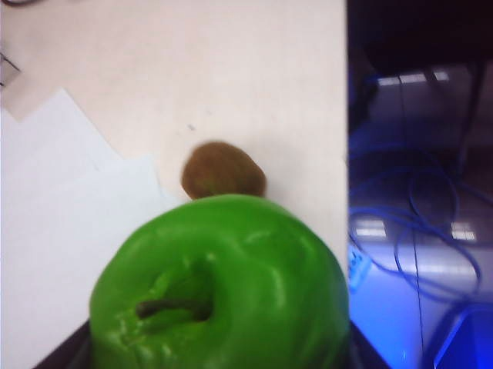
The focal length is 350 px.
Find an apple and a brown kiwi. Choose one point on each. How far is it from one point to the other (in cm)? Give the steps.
Apple: at (223, 284), depth: about 8.6 cm
Brown kiwi: at (223, 171), depth: about 26.0 cm
Difference across the image: about 3.8 cm
Depth difference = 26.0 - 8.6 = 17.4 cm
Distance = sqrt(difference across the image^2 + depth difference^2) = sqrt(3.8^2 + 17.4^2) = 17.8 cm
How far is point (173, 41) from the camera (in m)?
0.410
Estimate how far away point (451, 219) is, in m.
0.942
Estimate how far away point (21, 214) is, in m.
0.354
